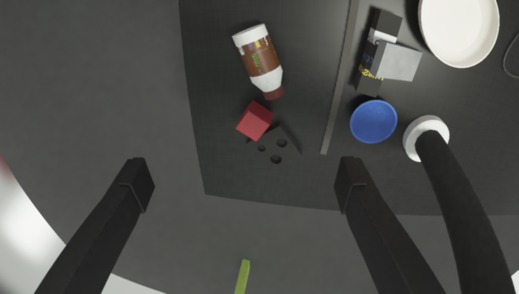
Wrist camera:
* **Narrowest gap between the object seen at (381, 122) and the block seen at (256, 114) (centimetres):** 12
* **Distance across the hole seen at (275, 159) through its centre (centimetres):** 2
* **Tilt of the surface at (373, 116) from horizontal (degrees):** 0
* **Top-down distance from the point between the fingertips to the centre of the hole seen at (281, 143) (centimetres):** 17
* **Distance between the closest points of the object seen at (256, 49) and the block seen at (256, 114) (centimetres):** 3
